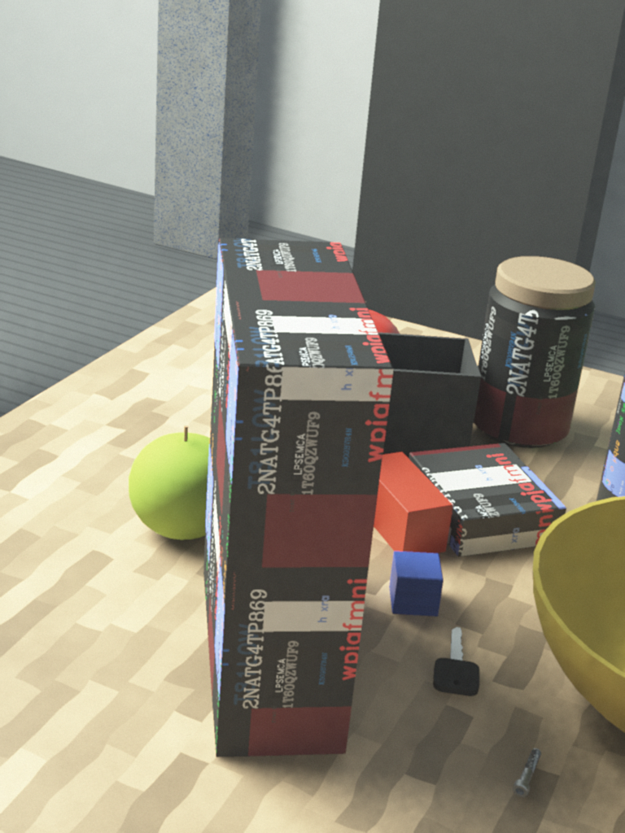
I'm trying to figure out if the key located at x=456, y=671 or the box located at x=290, y=494 is closer to the camera. Which? -> the box
Along the viewing direction, how far away is the block located at x=416, y=583 (centimetres)? -> 67.6 centimeters
Depth-wise, which is further back, the jar located at x=533, y=351 or the surface at x=309, y=172? -> the surface at x=309, y=172
Give me the depth of the surface at x=204, y=653. I need it in centimetres. -> 64.2 centimeters
So how far away from us is the surface at x=408, y=328 in this picture (centimetres)? -> 106.6 centimeters
Compute the depth of the surface at x=594, y=561 in camera coordinates. I need it in centimetres. -> 68.3 centimeters
how far away is the surface at x=224, y=285 from the camera in this shot
I need it in centimetres. -> 56.5 centimeters
I want the one farther from the camera, the surface at x=433, y=126 or the surface at x=137, y=503. -> the surface at x=433, y=126
